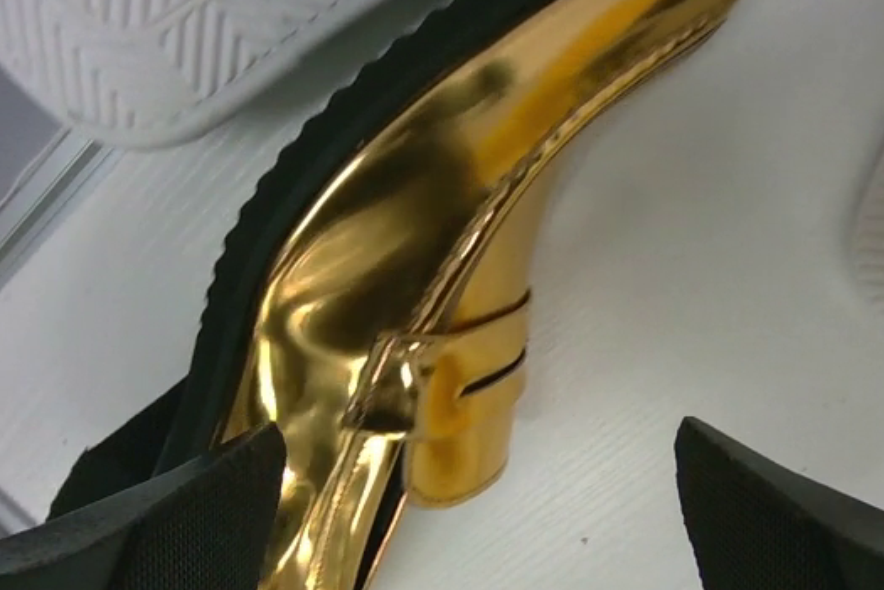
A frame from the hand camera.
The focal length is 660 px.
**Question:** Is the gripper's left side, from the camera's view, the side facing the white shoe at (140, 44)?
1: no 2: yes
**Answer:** 2

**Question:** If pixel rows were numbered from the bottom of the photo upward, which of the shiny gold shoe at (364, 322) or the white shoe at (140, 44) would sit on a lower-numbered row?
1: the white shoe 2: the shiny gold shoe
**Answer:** 2

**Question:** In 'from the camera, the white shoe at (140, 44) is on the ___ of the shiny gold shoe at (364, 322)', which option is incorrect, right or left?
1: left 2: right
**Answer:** 2

